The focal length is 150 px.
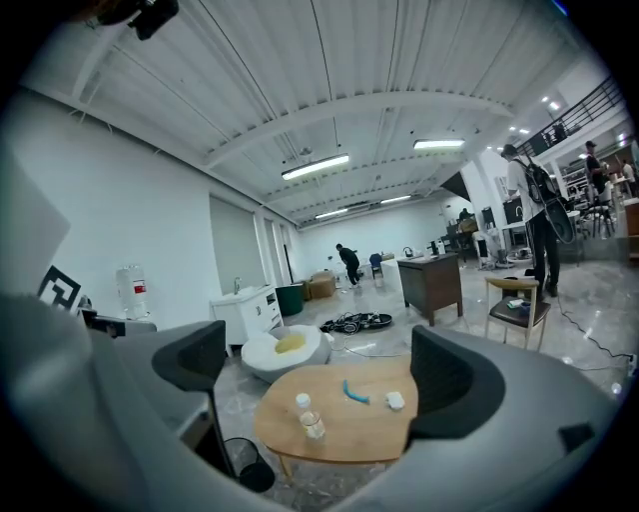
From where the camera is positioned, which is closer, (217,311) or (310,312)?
(217,311)

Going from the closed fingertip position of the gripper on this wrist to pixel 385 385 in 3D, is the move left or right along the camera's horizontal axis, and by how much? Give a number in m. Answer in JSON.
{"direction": "right", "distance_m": 0.296}

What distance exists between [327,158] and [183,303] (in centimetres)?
284.7

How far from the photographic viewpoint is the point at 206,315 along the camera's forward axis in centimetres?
156.3

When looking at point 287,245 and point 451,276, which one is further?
point 287,245

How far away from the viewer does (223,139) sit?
1611mm

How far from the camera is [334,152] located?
255.3cm

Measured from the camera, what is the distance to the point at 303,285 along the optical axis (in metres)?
4.18

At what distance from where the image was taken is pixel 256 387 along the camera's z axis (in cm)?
106.1

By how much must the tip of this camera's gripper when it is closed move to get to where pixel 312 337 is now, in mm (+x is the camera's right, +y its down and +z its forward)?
(-46, 866, 1399)

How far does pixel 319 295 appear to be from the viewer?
414.0cm

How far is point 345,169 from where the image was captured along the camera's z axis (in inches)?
128.41

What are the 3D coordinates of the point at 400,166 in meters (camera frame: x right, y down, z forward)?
(2.052, -2.101, 3.120)

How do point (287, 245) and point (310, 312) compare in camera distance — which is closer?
point (310, 312)

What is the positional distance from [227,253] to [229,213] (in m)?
0.85

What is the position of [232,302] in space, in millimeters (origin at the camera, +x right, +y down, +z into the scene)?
(-1026, 606, 1642)

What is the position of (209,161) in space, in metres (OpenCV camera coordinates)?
(-1.569, -1.326, 1.727)

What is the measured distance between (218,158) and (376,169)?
10.697ft

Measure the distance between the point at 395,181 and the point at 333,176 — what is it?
2.25 metres

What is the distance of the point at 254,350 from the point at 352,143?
342.7 cm

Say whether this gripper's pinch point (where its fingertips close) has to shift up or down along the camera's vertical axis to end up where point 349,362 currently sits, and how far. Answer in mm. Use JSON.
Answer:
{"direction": "down", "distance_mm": 1009}

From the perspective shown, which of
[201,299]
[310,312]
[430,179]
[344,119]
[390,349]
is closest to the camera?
[390,349]

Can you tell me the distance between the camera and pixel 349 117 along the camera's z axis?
173.5cm

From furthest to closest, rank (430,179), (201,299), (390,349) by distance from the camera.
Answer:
(430,179) > (201,299) > (390,349)

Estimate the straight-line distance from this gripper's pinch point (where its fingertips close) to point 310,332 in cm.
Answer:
175.4

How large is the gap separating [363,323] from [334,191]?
11.943 feet

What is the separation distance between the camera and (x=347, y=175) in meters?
3.32
